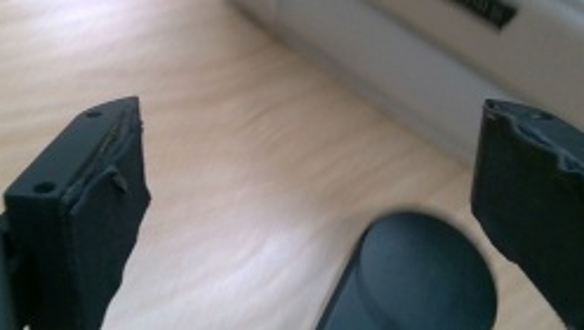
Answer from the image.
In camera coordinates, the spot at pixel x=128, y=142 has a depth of 0.087 m.
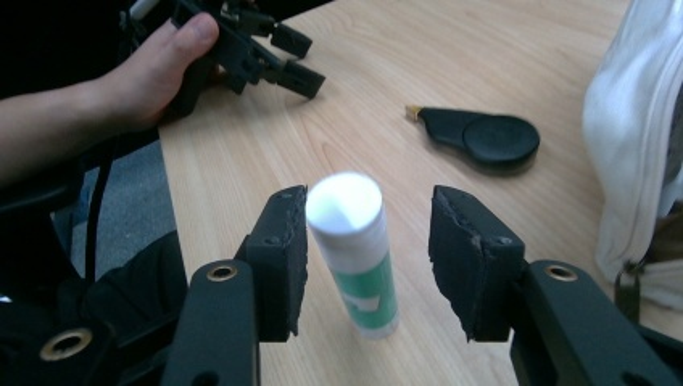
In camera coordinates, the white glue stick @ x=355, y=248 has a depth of 0.112 m.
